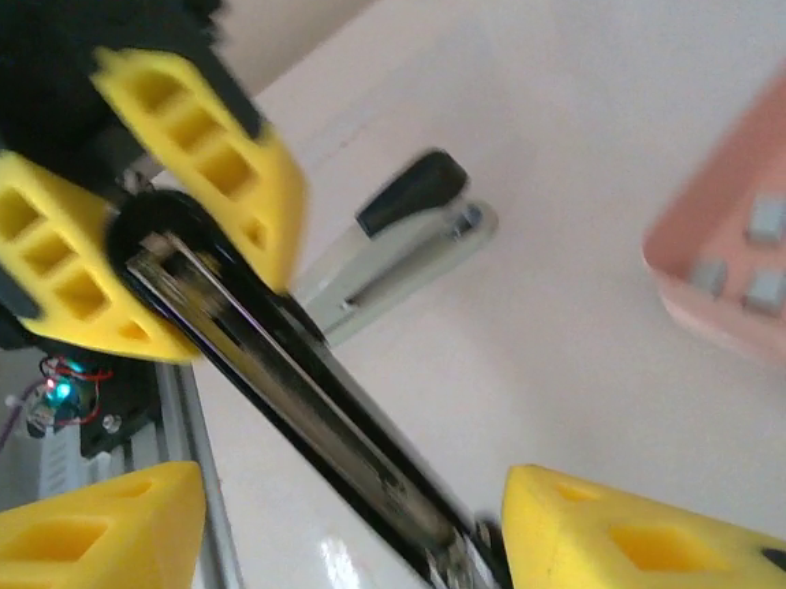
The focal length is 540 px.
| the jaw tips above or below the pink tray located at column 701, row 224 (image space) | below |
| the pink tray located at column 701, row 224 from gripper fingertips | 0.24 m |
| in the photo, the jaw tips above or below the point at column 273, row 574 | above |
